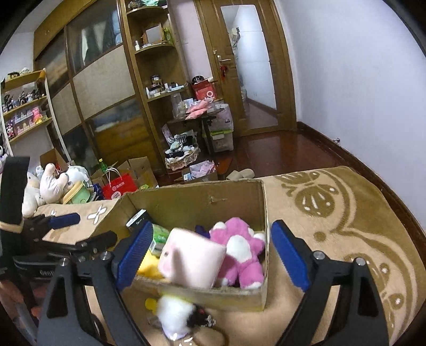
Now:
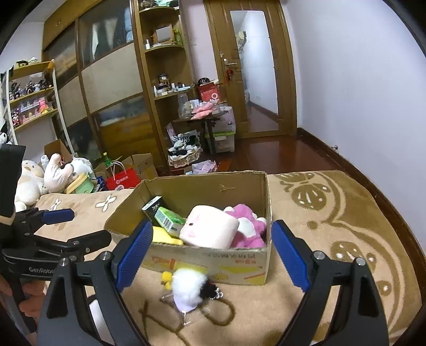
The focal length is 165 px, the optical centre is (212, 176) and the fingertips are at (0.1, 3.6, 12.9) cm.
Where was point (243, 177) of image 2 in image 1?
[235, 187]
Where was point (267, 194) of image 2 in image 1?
[264, 205]
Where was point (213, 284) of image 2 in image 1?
[203, 311]
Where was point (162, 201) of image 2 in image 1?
[147, 215]
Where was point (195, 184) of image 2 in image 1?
[182, 195]
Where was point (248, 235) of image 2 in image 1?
[242, 259]
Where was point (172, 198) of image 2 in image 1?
[158, 212]
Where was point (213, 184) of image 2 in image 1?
[201, 196]
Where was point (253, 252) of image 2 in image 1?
[244, 295]
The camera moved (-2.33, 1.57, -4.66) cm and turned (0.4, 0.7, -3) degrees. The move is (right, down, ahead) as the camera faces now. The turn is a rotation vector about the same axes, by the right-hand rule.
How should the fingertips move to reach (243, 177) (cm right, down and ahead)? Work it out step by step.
In image 1: (235, 187)
Lens distortion: small
Without the rotation = (235, 187) rotated by (-0.4, -0.7, 3) degrees = (232, 189)
Disparity in y = 189 - 177 = 12 px
Pixels from centre = 189 - 176 = 13 px
Depth = (focal length * move down - pixels from centre * move ahead) / disparity = (165 * 1.57 - 13 * (-4.66)) / 12 = (259.05 - (-60.58)) / 12 = 319.63 / 12 = 26.6 cm
Right of the camera = (x - centre x) * depth / focal length = (243 - 212) * 26.6 / 165 = 5.0 cm
Down from the camera = (y - centre y) * depth / focal length = (177 - 176) * 26.6 / 165 = 0.2 cm
Offset = (right, down, depth) - fingertips = (5.0, 0.2, 26.6) - (0.1, 3.6, 12.9) = (4.9, -3.4, 13.7) cm
Would closing now pinch that exact spot? no
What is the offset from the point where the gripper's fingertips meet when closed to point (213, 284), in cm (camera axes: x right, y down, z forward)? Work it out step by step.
In image 1: (203, 311)
Lens distortion: too large to triangulate
Depth by eye ≈ 20.1 cm
Right of the camera ≈ 0.1 cm
Down from the camera ≈ 15.5 cm
Offset = (right, down, depth) - fingertips = (0.1, 15.5, 20.1) - (0.1, 3.6, 12.9) = (0.0, 11.9, 7.2) cm
Would closing now pinch that exact spot? no
